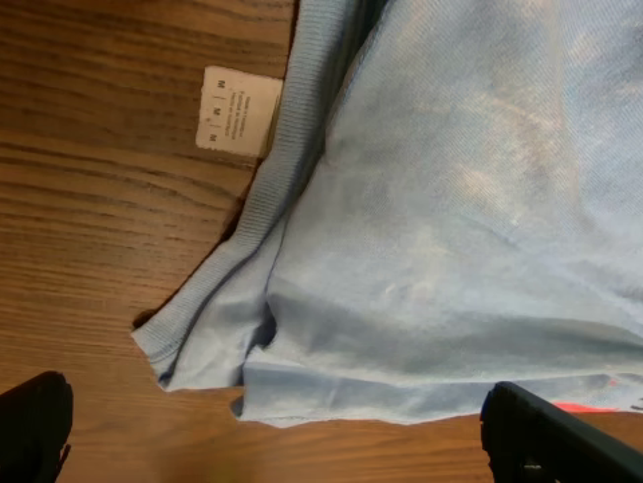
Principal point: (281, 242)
The camera defines the axes x forward, y left, z up. What's the position of the small white tag relative to it in mm?
Answer:
[137, 12, 46]
